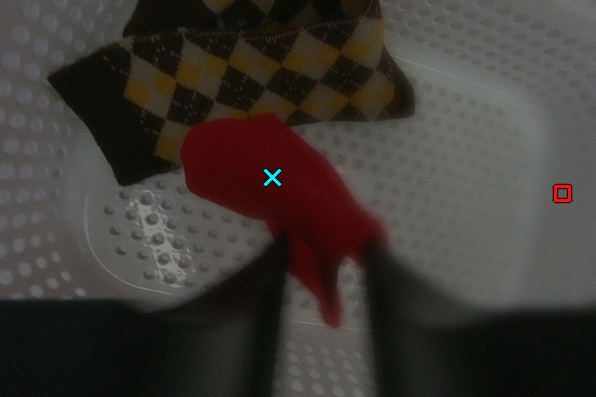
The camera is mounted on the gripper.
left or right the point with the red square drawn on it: right
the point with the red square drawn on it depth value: 28.0 cm
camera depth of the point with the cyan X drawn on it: 14.1 cm
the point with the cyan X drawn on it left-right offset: left 1.8 cm
